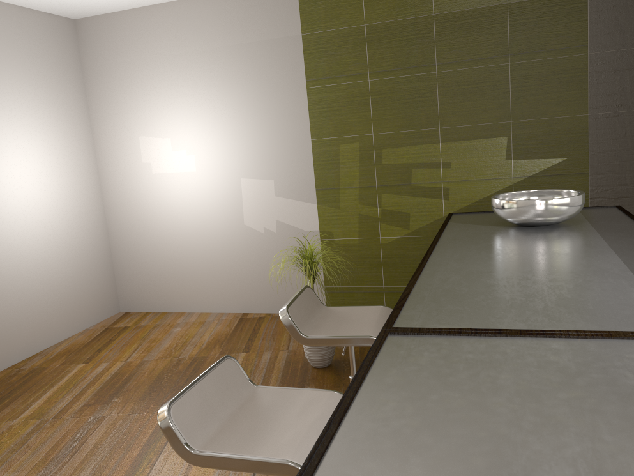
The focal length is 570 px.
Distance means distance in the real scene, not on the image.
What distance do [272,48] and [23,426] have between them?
3.25m

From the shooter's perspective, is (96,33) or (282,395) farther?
(96,33)

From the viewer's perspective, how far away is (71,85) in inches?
199

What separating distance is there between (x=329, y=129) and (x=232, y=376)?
316 centimetres

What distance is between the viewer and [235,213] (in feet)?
16.4

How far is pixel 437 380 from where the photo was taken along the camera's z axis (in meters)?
0.84

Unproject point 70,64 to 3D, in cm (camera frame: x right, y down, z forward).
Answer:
(-219, -155, 506)

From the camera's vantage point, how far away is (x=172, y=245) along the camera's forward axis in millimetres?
5270

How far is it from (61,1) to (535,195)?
13.5ft

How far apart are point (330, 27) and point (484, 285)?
361 centimetres

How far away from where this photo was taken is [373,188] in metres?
4.59

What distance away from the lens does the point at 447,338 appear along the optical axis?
1.00 metres

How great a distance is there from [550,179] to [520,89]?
0.69 metres

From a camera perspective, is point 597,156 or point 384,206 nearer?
point 597,156

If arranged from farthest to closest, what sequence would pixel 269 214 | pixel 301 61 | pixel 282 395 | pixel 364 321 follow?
pixel 269 214 > pixel 301 61 > pixel 364 321 > pixel 282 395

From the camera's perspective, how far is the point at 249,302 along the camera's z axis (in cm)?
514

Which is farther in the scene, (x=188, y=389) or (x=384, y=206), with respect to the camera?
(x=384, y=206)

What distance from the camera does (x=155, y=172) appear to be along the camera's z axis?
5.18 metres

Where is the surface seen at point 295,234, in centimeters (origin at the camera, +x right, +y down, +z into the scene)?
(-18, -3, 487)

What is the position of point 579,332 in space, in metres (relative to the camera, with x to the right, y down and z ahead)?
(0.45, 0.16, 0.96)

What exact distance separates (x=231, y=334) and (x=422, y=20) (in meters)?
2.86

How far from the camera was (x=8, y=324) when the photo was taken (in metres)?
4.34

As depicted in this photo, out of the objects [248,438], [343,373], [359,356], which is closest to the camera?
[248,438]
